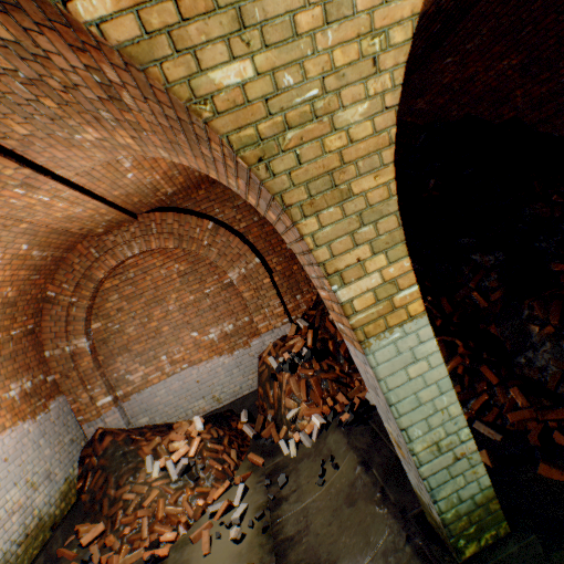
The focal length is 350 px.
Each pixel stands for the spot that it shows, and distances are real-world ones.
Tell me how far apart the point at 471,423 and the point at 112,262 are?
6.61m

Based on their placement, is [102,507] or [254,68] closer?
[254,68]

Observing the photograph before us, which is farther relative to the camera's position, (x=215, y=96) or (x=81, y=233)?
(x=81, y=233)

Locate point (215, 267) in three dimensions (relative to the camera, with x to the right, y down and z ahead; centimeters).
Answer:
(-140, -32, 756)

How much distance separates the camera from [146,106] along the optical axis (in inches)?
77.8

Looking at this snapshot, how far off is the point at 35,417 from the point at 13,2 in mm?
6398

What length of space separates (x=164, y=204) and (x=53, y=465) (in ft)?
15.9

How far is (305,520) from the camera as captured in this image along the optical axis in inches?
161

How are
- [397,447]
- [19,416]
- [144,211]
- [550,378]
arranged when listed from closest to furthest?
[397,447]
[550,378]
[19,416]
[144,211]

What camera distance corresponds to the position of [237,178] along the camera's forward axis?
2.29 meters

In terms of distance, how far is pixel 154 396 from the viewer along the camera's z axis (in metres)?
7.53

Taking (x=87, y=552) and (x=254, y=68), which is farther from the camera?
(x=87, y=552)

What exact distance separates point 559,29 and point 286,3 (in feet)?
15.8

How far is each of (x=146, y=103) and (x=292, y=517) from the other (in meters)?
4.52

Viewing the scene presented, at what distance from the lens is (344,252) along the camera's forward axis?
6.86ft

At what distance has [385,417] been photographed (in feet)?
8.28

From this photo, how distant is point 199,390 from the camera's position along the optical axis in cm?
762

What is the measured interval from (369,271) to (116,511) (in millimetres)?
5881

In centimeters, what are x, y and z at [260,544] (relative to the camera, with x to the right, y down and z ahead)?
(-25, 314, 426)

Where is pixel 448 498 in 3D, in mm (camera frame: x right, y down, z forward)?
(1105, 1429, 2306)

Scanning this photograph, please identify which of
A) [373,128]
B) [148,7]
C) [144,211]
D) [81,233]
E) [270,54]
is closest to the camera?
[148,7]

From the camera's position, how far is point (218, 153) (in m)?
2.04

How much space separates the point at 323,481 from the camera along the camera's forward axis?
4.42 meters
